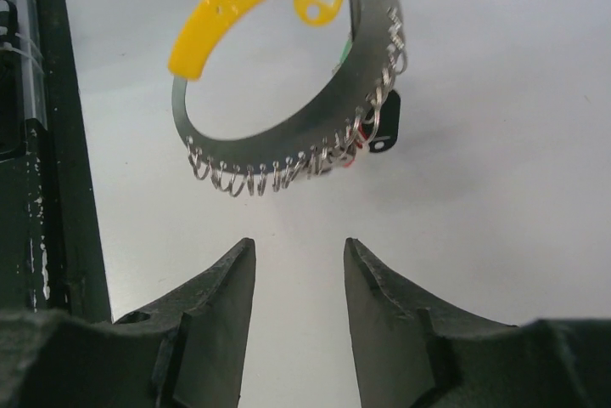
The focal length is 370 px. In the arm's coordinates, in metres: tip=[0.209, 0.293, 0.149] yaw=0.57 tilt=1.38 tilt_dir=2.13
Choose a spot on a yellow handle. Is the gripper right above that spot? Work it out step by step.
Yellow handle: pixel (204, 25)
Where the gripper would land: (294, 316)
Offset right in the image ≈ -0.046 m
Offset up in the image ≈ 0.101 m
Image right, in the arm's axes = (cos(yaw), sin(yaw)) = (cos(0.57), sin(0.57)) = (0.842, 0.540)
Image up, in the arm's axes = (-sin(yaw), cos(yaw)) = (-0.540, 0.842)
Move = offset right * image right + offset up * image up = -0.046 * (0.842, 0.540) + 0.101 * (-0.540, 0.842) = (-0.093, 0.060) m
Goal = tip + move = (0.209, 0.293) + (-0.093, 0.060) = (0.116, 0.353) m
Length of the move = sqrt((-0.093)^2 + 0.060^2) = 0.111 m
Lined up (within 0.02 m)? 0.111 >= 0.02, so no
